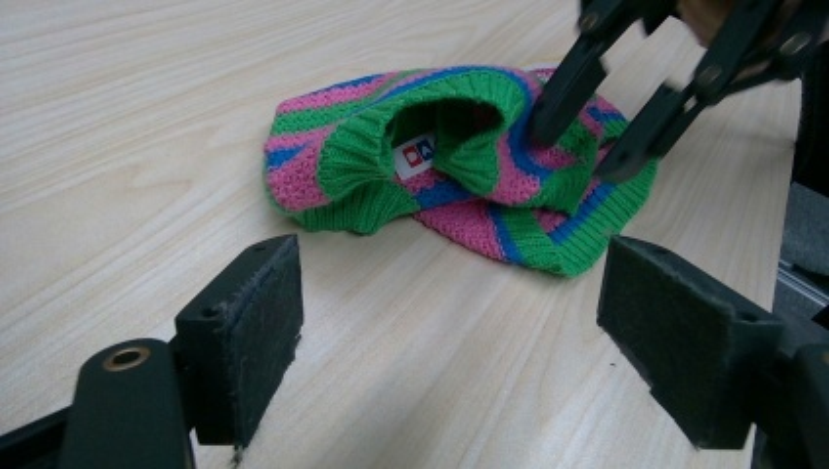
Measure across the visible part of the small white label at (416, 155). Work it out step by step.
Real span ≈ 1.4 cm
Edges: (409, 140), (424, 170)
Apparent span = √((424 - 409)² + (170 - 140)²) = 34 px
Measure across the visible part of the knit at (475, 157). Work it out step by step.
Real span ≈ 19.3 cm
Edges: (274, 122), (648, 188)
Apparent span = √((648 - 274)² + (188 - 122)²) = 380 px
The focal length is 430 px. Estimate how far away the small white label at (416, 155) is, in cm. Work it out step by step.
Distance from the camera = focal length · real span / apparent span = 430 · 1.4 / 34 = 17.7 cm
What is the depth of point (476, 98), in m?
0.15
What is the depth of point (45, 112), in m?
0.19
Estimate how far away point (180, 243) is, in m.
0.16
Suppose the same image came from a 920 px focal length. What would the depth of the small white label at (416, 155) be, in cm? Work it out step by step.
Distance from the camera = focal length · real span / apparent span = 920 · 1.4 / 34 = 37.9 cm
